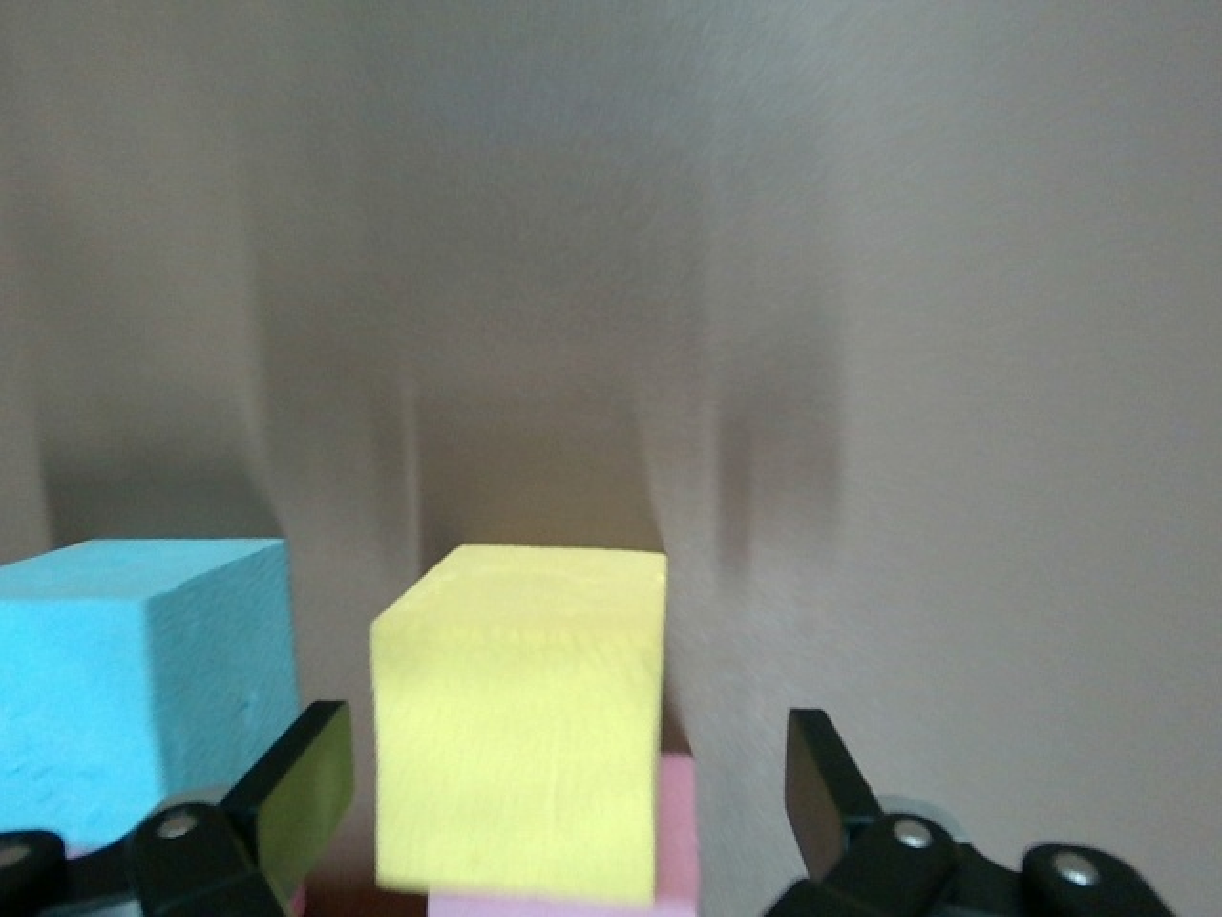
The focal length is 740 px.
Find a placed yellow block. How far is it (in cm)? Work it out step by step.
Location: (520, 658)
Edges: (377, 717), (657, 728)
Size in pixels = sqrt((657 - 377)**2 + (728 - 717)**2) = 280 px
Real size ~ 5.3 cm
Distance = focal length * real size / size in pixels = 740 * 5.3 / 280 = 14.0 cm
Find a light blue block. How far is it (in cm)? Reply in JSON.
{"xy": [149, 669], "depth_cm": 16.1}
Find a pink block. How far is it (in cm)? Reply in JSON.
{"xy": [680, 858], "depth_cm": 17.2}
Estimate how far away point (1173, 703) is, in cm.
20.4
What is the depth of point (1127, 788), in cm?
20.8
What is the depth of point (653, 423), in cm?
20.4
